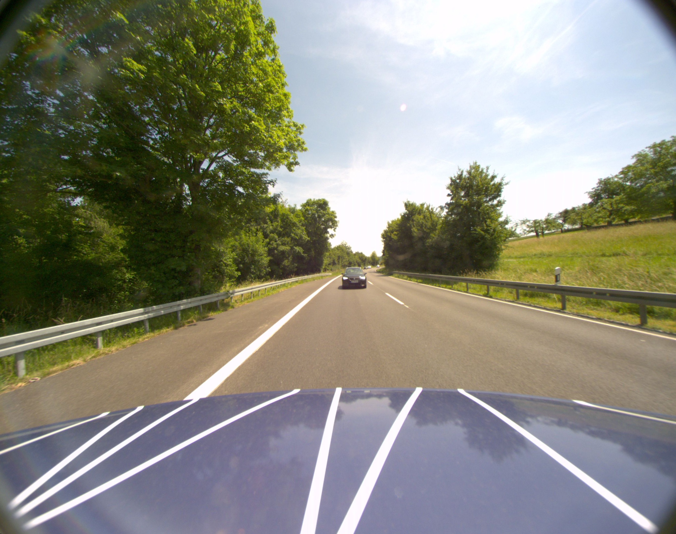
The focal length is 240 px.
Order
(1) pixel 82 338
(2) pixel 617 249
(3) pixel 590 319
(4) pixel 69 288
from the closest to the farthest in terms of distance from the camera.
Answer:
(1) pixel 82 338 < (3) pixel 590 319 < (4) pixel 69 288 < (2) pixel 617 249

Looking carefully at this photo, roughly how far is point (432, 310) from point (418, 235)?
27984mm

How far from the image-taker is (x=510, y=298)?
11.8 meters

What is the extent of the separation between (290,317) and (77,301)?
12.6 metres

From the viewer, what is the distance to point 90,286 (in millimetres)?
11334

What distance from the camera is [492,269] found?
1924 cm

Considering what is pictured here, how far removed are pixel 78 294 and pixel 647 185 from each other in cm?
6236

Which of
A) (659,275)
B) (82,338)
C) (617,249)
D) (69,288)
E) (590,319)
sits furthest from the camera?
(617,249)

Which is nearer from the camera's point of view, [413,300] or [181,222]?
[181,222]

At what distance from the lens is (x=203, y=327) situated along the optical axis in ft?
25.2

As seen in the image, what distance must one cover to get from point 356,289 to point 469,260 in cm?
1415

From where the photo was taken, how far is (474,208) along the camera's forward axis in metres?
21.0

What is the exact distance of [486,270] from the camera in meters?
19.6

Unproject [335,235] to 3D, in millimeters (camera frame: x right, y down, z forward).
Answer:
(-675, -6409, 44690)

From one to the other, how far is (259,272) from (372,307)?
23.7 metres

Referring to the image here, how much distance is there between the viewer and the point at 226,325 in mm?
7702

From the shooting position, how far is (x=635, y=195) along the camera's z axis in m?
33.5

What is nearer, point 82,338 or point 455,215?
point 82,338

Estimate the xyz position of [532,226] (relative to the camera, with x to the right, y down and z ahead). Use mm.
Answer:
(47273, -10577, 58223)

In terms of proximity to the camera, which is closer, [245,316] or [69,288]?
[245,316]

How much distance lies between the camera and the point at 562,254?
2258cm

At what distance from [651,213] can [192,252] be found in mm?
56190

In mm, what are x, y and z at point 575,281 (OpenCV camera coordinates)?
(11480, 573, 11520)
